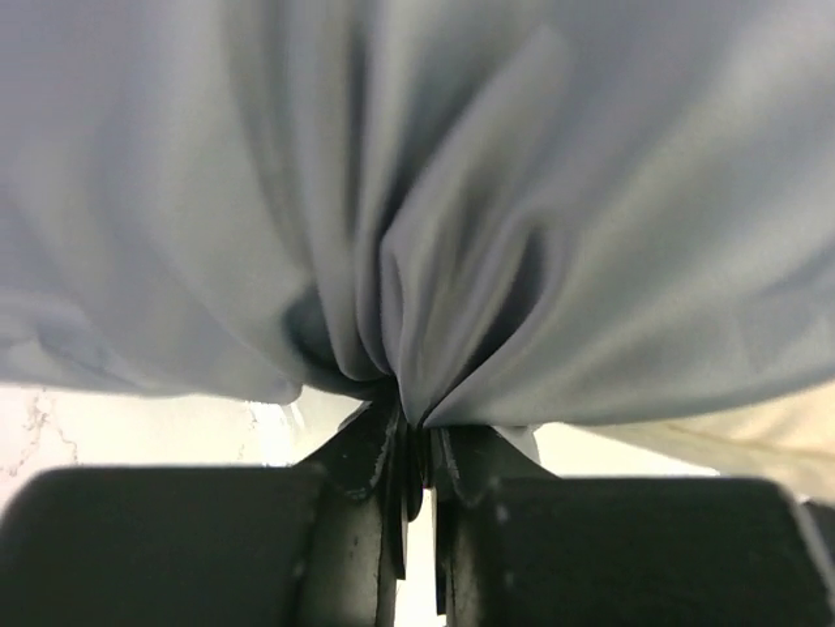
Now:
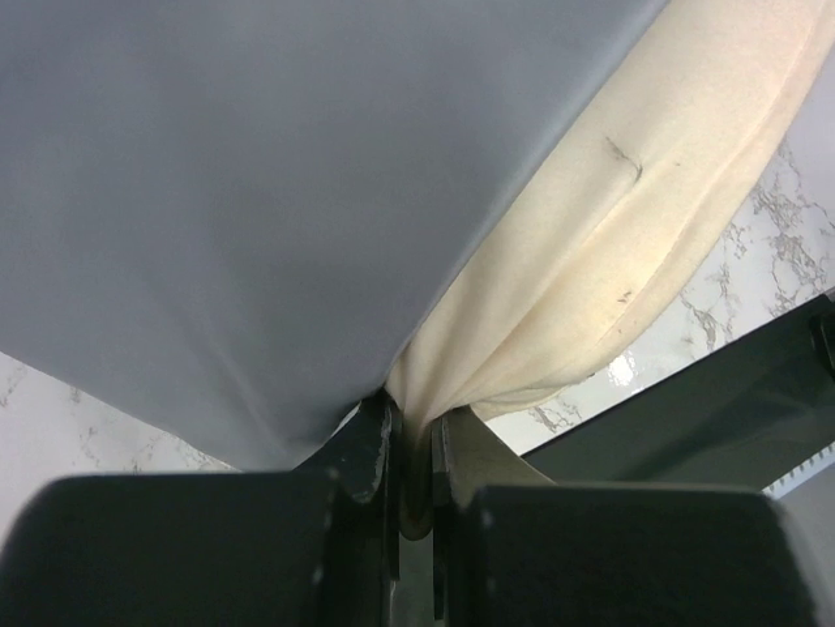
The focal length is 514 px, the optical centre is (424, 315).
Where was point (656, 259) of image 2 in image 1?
hidden
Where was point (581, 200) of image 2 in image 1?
hidden
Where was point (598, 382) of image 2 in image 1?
hidden
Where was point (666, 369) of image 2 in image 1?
hidden
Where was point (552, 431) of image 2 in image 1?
hidden
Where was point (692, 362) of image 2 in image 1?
hidden
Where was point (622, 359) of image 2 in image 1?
hidden
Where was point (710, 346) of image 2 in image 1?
hidden
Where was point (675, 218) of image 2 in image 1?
hidden
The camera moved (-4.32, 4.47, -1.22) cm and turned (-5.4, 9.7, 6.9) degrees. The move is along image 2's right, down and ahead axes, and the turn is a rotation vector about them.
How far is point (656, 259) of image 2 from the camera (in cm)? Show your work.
Same point in image 1: hidden, so can't triangulate
Estimated depth ≈ 11.7 cm
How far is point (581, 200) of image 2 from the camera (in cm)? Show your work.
Same point in image 1: hidden, so can't triangulate
Estimated depth ≈ 11.2 cm
